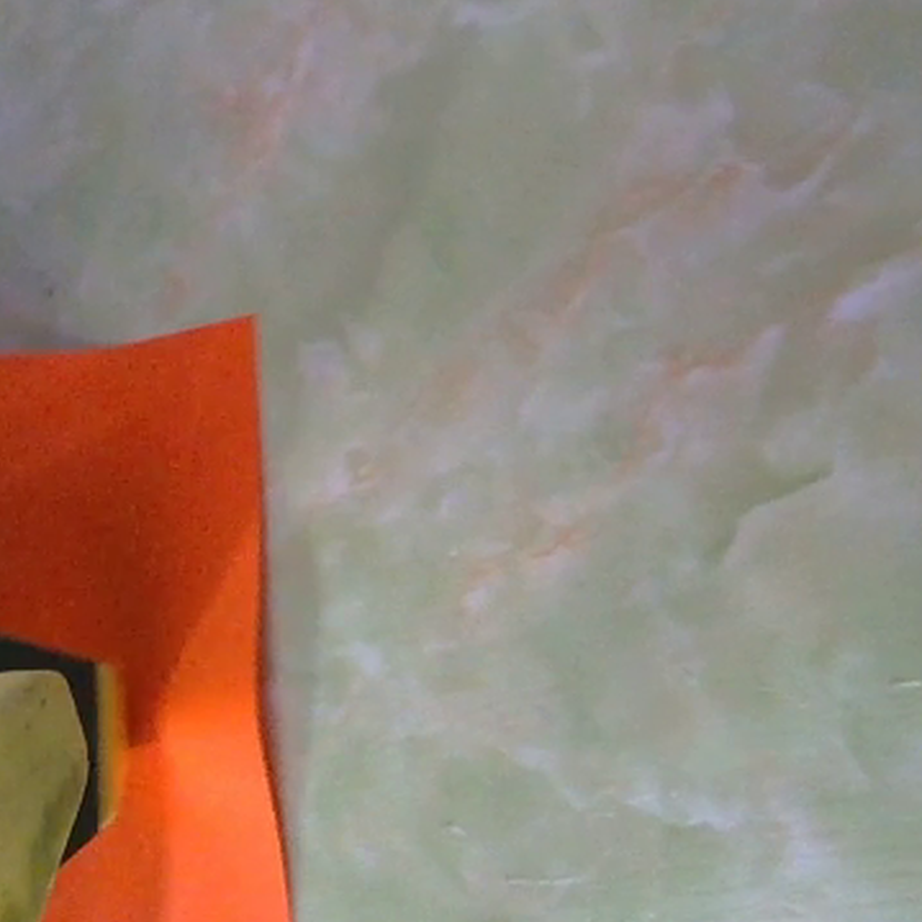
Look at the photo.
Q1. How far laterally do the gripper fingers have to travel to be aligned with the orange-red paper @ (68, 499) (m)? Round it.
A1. left: 0.14 m

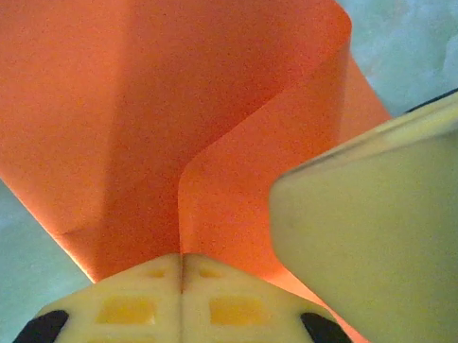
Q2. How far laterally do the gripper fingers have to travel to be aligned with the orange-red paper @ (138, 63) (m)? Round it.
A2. left: 0.01 m

